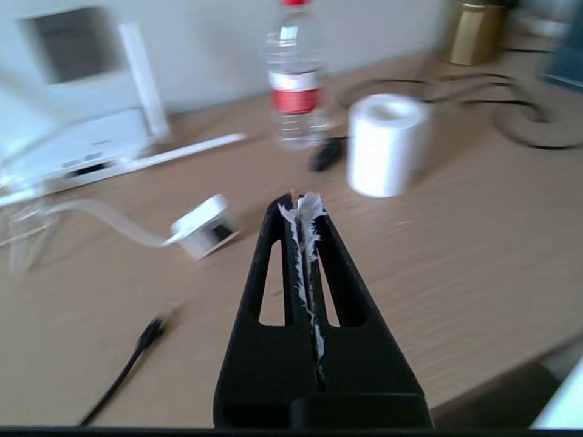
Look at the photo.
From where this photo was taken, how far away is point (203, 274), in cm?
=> 42.6cm
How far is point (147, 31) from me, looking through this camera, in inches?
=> 22.1in
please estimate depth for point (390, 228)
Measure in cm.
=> 45.8cm
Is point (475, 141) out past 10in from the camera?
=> Yes
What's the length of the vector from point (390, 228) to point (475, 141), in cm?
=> 21.4cm
